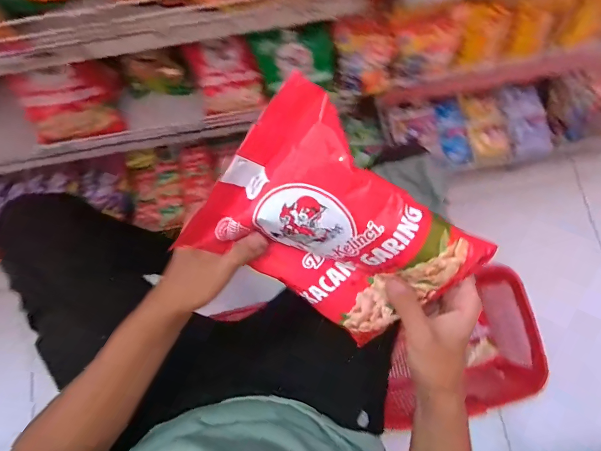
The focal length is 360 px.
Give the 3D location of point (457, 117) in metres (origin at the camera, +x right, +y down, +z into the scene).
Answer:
(0.374, -0.255, 0.838)

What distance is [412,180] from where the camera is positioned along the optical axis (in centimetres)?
47.1

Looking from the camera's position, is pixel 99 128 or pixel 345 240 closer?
pixel 345 240

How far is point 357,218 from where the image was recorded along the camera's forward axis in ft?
0.803

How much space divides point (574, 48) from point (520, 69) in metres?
0.101

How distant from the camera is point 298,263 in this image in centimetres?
30.3

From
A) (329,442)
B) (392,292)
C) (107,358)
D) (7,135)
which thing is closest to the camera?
(392,292)

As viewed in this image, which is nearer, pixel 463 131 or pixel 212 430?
pixel 212 430

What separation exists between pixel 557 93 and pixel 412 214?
84.4 centimetres

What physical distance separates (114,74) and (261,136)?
532mm

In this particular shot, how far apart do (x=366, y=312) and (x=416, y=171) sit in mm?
237

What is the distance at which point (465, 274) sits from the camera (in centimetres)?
29.1

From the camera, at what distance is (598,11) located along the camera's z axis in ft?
1.842

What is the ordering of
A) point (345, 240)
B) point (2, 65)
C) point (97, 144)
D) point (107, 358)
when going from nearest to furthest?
point (345, 240) → point (107, 358) → point (2, 65) → point (97, 144)

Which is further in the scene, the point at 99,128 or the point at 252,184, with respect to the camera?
the point at 99,128

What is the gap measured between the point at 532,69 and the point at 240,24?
56.6 cm

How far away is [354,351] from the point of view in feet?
1.650

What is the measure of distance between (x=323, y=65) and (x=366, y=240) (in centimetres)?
43.3

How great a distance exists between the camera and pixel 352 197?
9.42 inches

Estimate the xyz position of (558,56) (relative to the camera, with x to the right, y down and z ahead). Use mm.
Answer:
(490, -319, 656)

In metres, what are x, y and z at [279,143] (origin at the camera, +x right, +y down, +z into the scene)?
(-0.013, -0.056, 0.250)

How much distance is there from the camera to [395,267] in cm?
27.4

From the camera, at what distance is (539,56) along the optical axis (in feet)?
2.114
